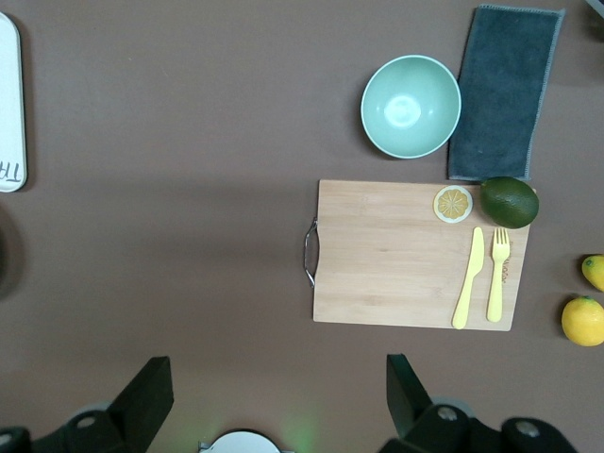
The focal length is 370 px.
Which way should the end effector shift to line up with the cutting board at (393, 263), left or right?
right
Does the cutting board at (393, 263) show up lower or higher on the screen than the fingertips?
higher
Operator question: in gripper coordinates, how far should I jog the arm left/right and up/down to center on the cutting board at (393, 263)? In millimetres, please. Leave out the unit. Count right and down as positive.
157, 46
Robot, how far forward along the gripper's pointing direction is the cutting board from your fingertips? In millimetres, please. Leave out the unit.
416
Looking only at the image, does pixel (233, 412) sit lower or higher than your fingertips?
lower
